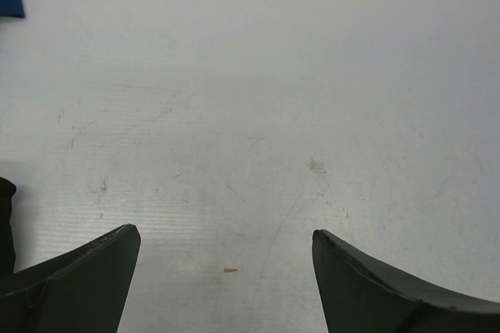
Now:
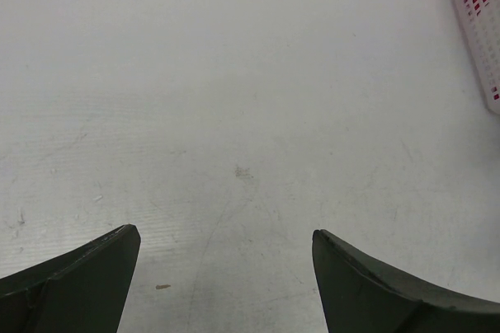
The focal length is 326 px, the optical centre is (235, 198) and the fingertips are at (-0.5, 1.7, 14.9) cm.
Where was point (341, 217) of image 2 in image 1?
[407, 223]
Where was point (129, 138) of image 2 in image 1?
[211, 118]
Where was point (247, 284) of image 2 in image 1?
[310, 278]
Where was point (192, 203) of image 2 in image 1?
[266, 190]
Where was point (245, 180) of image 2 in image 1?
[318, 174]
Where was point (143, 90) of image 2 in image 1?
[229, 72]
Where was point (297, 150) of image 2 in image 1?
[371, 150]
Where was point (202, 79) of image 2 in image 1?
[286, 69]
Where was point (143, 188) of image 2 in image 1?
[220, 169]
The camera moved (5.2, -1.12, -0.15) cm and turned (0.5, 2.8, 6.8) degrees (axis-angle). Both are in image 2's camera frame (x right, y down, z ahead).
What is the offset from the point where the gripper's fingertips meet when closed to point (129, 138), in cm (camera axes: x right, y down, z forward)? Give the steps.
Match in image 1: (211, 118)
Lens distortion: small
With the camera's turn undone = (211, 118) rotated by (-0.5, -2.8, -6.8) degrees = (186, 125)
Parallax in x = 186 - 129 = 57 px
Pixels from centre = 186 - 235 = -49 px
Depth = (focal length * move right - pixels from centre * move ahead) / parallax = (326 * 5.2 - (-49) * (-0.15)) / 57 = (1695.2 - 7.35) / 57 = 1687.85 / 57 = 29.6 cm
Right of the camera = (x - centre x) * depth / focal length = (129 - 235) * 29.6 / 326 = -9.6 cm
Down from the camera = (y - centre y) * depth / focal length = (138 - 198) * 29.6 / 326 = -5.4 cm
From the fingertips = (right, down, depth) - fingertips = (-9.6, -5.4, 29.6) - (-0.5, 1.7, 14.9) = (-9.1, -7.1, 14.7) cm
Between the fingers? no
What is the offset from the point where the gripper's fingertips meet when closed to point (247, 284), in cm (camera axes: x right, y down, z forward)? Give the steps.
Match in image 1: (310, 278)
Lens distortion: small
With the camera's turn undone = (310, 278) rotated by (-0.5, -2.8, -6.8) degrees = (303, 272)
Parallax in x = 303 - 247 = 56 px
Pixels from centre = 303 - 235 = 68 px
Depth = (focal length * move right - pixels from centre * move ahead) / parallax = (326 * 5.2 - 68 * (-0.15)) / 56 = (1695.2 - (-10.2)) / 56 = 1705.4 / 56 = 30.5 cm
Right of the camera = (x - centre x) * depth / focal length = (247 - 235) * 30.5 / 326 = 1.1 cm
Down from the camera = (y - centre y) * depth / focal length = (284 - 198) * 30.5 / 326 = 8.0 cm
From the fingertips = (right, down, depth) - fingertips = (1.1, 8.0, 30.5) - (-0.5, 1.7, 14.9) = (1.6, 6.3, 15.6) cm
Between the fingers? no
